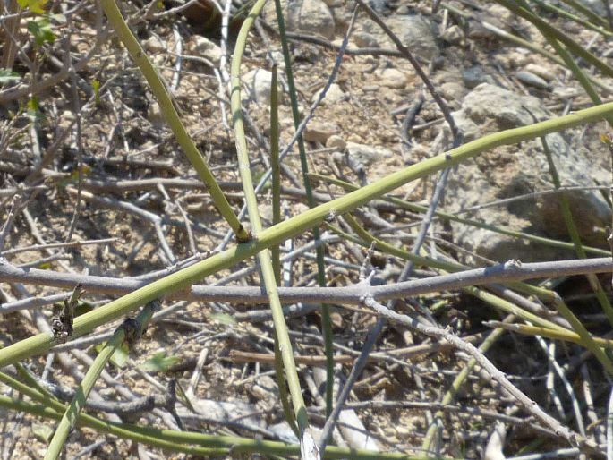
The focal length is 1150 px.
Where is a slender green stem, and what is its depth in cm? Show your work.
Location: (276, 247)
Edge pixels: (273, 67), (297, 435)
Apparent size = √((297 - 273)² + (435 - 67)²) = 369 px
True size ≈ 20.8 cm
Distance from the camera = focal length × true size / apparent size = 1150 × 20.8 / 369 = 64.8 cm
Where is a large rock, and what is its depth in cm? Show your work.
Location: (521, 180)
Edge pixels: (471, 92), (562, 255)
Apparent size = √((562 - 471)² + (255 - 92)²) = 187 px
True size ≈ 14.4 cm
Distance from the camera = focal length × true size / apparent size = 1150 × 14.4 / 187 = 88.6 cm
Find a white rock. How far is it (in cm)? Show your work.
Location: (406, 34)
Edge pixels: (361, 24), (436, 40)
Apparent size = √((436 - 361)² + (40 - 24)²) = 77 px
True size ≈ 7.4 cm
Distance from the camera = focal length × true size / apparent size = 1150 × 7.4 / 77 = 110.5 cm
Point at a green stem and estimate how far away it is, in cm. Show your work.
Location: (465, 221)
Edge pixels: (312, 175), (608, 253)
Apparent size = √((608 - 312)² + (253 - 175)²) = 306 px
True size ≈ 21.0 cm
Distance from the camera = focal length × true size / apparent size = 1150 × 21.0 / 306 = 78.9 cm
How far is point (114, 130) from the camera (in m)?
0.905
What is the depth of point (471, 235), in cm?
86.1
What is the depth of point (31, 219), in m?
0.830
